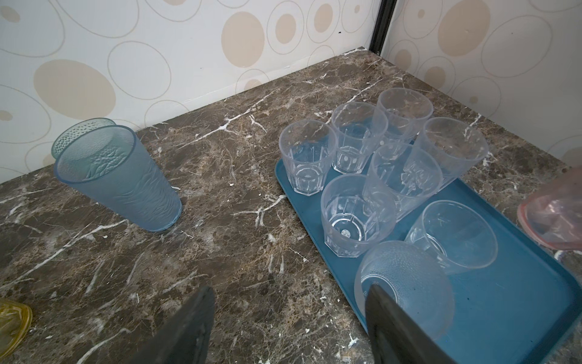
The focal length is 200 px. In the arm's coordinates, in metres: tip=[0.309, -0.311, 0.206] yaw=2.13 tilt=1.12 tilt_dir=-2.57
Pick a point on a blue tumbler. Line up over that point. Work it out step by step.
Blue tumbler: pixel (136, 191)
Spot straight below the gripper: (291, 328)
Gap right in the picture ≈ -0.186 m
Gap up in the picture ≈ 0.123 m
Picture right, in the arm's axes = (cos(yaw), sin(yaw)) = (cos(2.13), sin(2.13)) = (-0.531, 0.848)
Picture up, in the arm's axes = (-sin(yaw), cos(yaw)) = (-0.848, -0.531)
Move = gap right × picture right + gap up × picture up = -0.186 × (-0.531, 0.848) + 0.123 × (-0.848, -0.531) = (-0.006, -0.223) m
New position = tip + move = (0.309, -0.311) + (-0.006, -0.223) = (0.303, -0.534) m
Length of the move = √((-0.006)² + (-0.223)²) = 0.223 m
Lined up already (within 0.02 m)? 0.223 ≥ 0.02, so no
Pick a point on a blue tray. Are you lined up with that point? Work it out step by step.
Blue tray: pixel (518, 300)
Spot straight below the gripper: (291, 328)
Gap right in the picture ≈ 0.285 m
Gap up in the picture ≈ 0.026 m
Picture right, in the arm's axes = (cos(yaw), sin(yaw)) = (cos(2.13), sin(2.13)) = (-0.531, 0.848)
Picture up, in the arm's axes = (-sin(yaw), cos(yaw)) = (-0.848, -0.531)
Move = gap right × picture right + gap up × picture up = 0.285 × (-0.531, 0.848) + 0.026 × (-0.848, -0.531) = (-0.173, 0.228) m
New position = tip + move = (0.309, -0.311) + (-0.173, 0.228) = (0.136, -0.083) m
Length of the move = √((-0.173)² + 0.228²) = 0.286 m
Lined up (within 0.02 m)? 0.286 ≥ 0.02, so no
